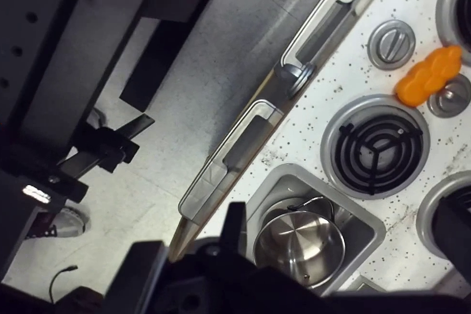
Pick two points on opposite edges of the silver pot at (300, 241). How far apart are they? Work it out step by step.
True size ≈ 12.7 cm
Opposite edges: (262, 228), (342, 262)
Apparent size = sqrt((342 - 262)^2 + (262 - 228)^2) = 87 px
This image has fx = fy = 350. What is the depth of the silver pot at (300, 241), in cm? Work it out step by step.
Depth = focal length * true size / apparent size = 350 * 12.7 / 87 = 51.1 cm
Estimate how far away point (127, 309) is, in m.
0.081
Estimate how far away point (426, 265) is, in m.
0.527
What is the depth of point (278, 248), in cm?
52.6
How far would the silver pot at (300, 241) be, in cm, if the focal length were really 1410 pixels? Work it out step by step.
Depth = focal length * true size / apparent size = 1410 * 12.7 / 87 = 205.8 cm
